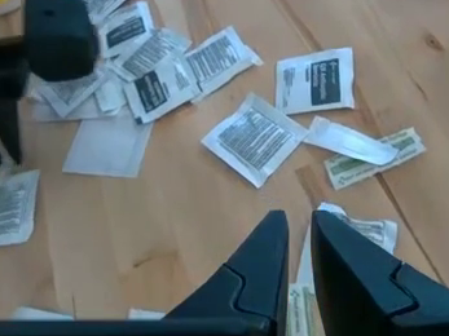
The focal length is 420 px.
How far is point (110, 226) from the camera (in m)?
0.290
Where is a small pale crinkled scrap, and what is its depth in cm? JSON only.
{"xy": [348, 171], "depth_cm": 26.6}
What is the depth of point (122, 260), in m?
0.276
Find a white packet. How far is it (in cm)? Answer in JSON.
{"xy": [252, 140], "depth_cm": 29.0}
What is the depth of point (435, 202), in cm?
24.6
